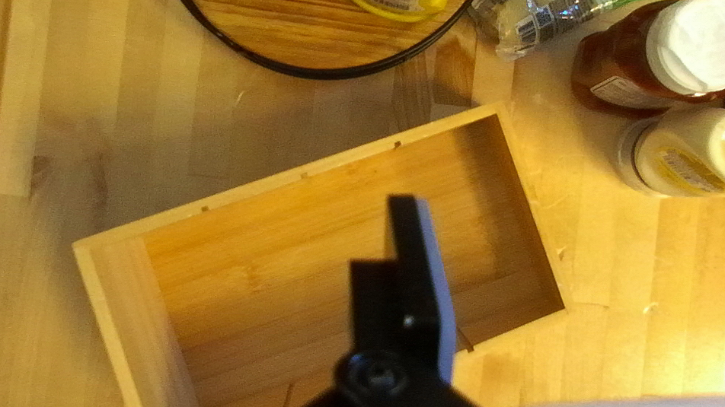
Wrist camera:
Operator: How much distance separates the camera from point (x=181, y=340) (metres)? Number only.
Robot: 0.563
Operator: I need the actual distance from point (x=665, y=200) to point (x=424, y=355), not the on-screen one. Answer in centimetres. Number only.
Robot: 51.0
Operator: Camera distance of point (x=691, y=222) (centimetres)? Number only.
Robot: 57.8
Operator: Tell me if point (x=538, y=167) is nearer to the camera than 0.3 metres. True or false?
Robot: False
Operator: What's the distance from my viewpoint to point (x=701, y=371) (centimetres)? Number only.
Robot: 58.1
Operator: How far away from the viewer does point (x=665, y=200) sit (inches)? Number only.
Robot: 22.7
